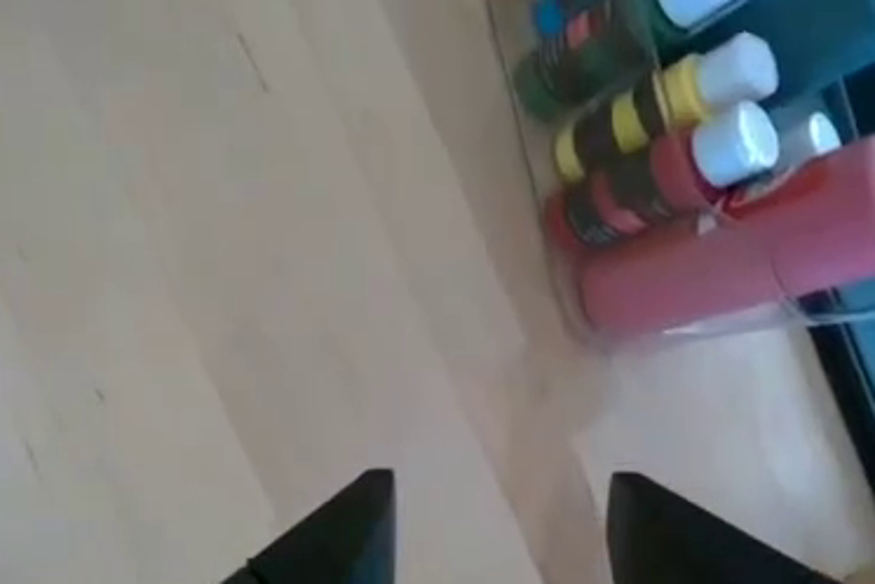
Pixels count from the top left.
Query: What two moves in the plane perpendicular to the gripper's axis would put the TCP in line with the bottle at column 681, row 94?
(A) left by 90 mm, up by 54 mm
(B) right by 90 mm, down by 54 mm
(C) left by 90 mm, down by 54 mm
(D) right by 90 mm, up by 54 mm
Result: (D)
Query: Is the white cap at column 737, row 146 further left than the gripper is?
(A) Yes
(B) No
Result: (B)
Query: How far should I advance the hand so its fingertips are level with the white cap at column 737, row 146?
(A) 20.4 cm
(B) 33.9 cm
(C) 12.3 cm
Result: (A)
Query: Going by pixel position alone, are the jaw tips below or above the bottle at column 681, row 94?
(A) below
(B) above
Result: (A)
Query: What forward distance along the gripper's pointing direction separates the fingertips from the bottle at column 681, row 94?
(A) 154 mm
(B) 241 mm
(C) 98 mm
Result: (B)
